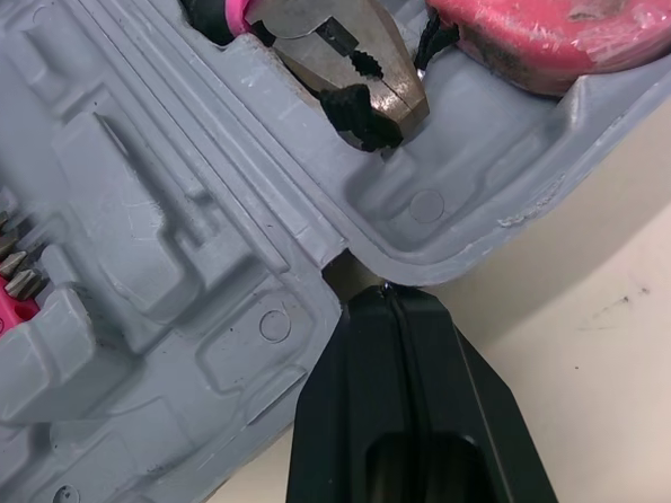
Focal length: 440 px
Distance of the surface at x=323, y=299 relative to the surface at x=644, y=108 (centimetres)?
7.2
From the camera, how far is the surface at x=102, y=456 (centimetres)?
11.1
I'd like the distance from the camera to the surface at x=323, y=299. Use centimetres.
9.2
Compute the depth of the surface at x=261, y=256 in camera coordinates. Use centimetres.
9.9
